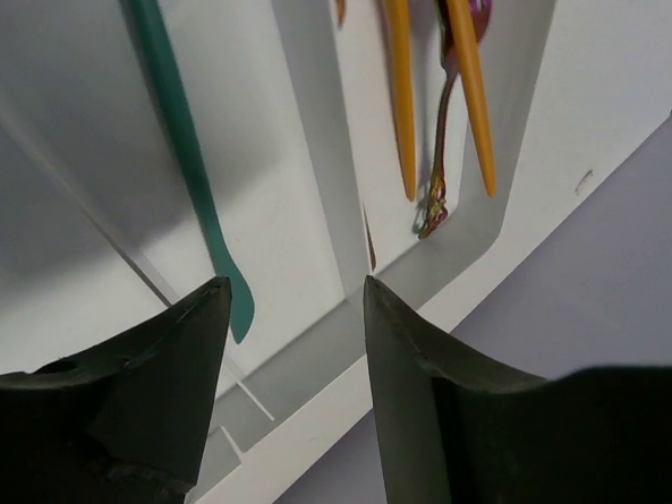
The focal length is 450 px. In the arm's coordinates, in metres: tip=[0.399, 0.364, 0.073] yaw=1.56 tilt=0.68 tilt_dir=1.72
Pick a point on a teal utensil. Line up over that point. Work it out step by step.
Teal utensil: pixel (146, 16)
Spot straight below the gripper: (221, 211)
Gap right in the image ~ -0.011 m
Gap up in the image ~ 0.076 m
Image right, in the arm's axes = (cos(yaw), sin(yaw)) = (cos(1.56), sin(1.56)) = (0.011, 1.000)
Image up, in the arm's axes = (-sin(yaw), cos(yaw)) = (-1.000, 0.011)
Move = gap right * image right + gap up * image up = -0.011 * (0.011, 1.000) + 0.076 * (-1.000, 0.011) = (-0.076, -0.010) m
Goal = tip + move = (0.399, 0.364) + (-0.076, -0.010) = (0.323, 0.354) m
Distance to move = sqrt((-0.076)**2 + (-0.010)**2) = 0.077 m
Lined up before moving (within 0.02 m)? 0.077 >= 0.02, so no
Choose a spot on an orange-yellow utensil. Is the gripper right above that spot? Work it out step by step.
Orange-yellow utensil: pixel (393, 0)
Spot straight below the gripper: (221, 211)
Gap right in the image ~ 0.071 m
Gap up in the image ~ 0.068 m
Image right, in the arm's axes = (cos(yaw), sin(yaw)) = (cos(1.56), sin(1.56)) = (0.011, 1.000)
Image up, in the arm's axes = (-sin(yaw), cos(yaw)) = (-1.000, 0.011)
Move = gap right * image right + gap up * image up = 0.071 * (0.011, 1.000) + 0.068 * (-1.000, 0.011) = (-0.067, 0.072) m
Goal = tip + move = (0.399, 0.364) + (-0.067, 0.072) = (0.332, 0.436) m
Distance to move = sqrt((-0.067)**2 + 0.072**2) = 0.098 m
Lined up (within 0.02 m)? 0.098 >= 0.02, so no
